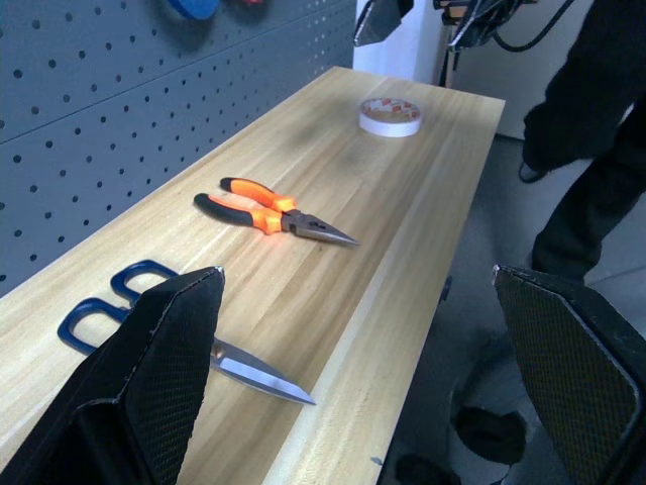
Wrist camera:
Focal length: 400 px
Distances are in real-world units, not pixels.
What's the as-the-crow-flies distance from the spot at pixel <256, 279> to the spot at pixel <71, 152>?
17.4cm
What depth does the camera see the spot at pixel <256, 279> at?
31.2cm
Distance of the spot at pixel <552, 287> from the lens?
8.1cm
